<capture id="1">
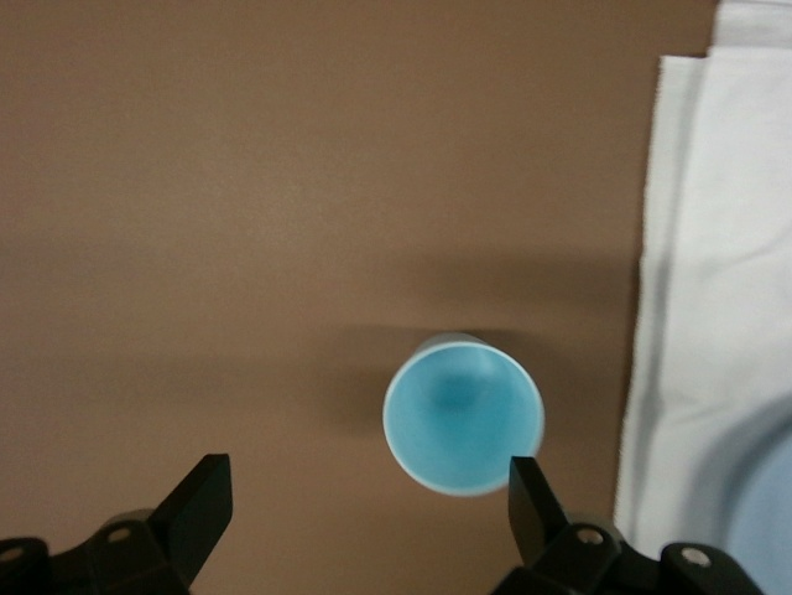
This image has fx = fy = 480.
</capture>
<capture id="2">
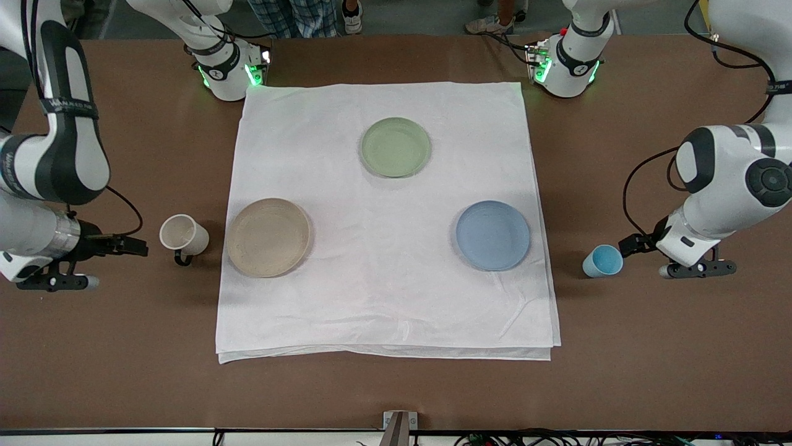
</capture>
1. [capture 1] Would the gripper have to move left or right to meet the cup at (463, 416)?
Easy: right.
